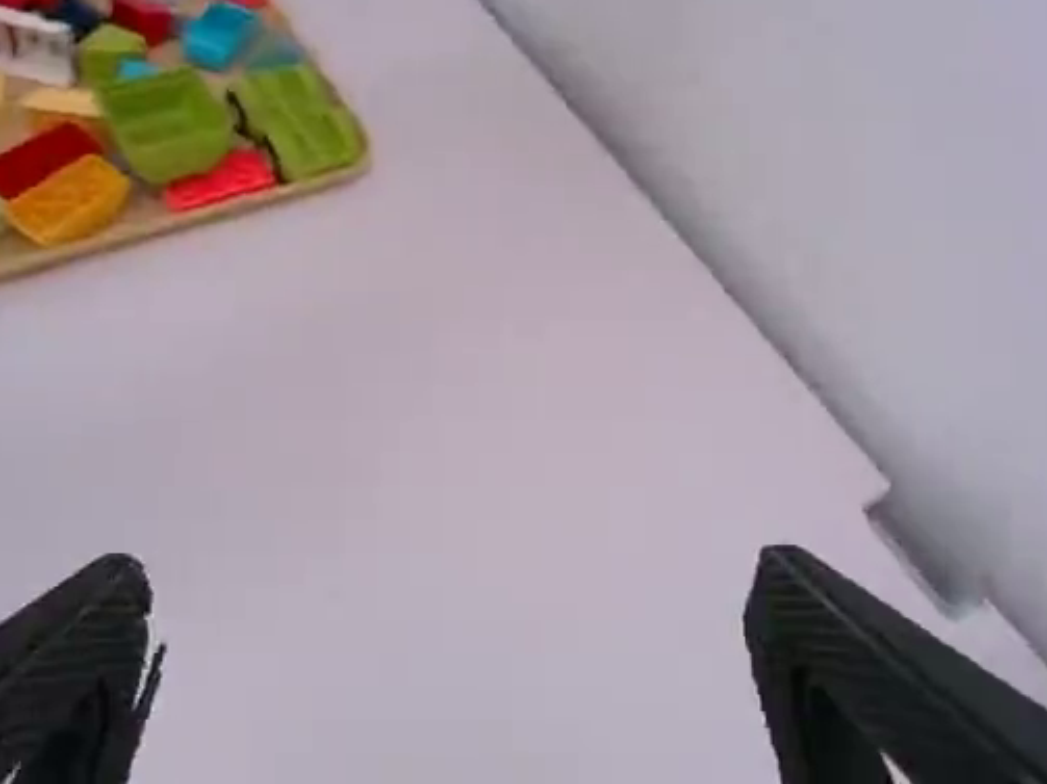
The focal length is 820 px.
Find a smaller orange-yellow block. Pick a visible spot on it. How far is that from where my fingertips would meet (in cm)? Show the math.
Where the fingertips would meet: at (454, 595), depth ≈ 9.5 cm
Smaller orange-yellow block: at (78, 202), depth ≈ 45.7 cm
Forward = object depth - fingertip depth = 45.7 - 9.5 = 36.2 cm
Right of the fingertips ≈ -20.9 cm
Down from the fingertips ≈ -8.8 cm
Straight-line distance = sqrt(forward^2 + right^2 + down^2) = sqrt(36.2^2 + (-20.9)^2 + (-8.8)^2) = 42.7 cm
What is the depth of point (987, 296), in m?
0.41
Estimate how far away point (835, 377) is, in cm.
50.6
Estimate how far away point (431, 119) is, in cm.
59.0
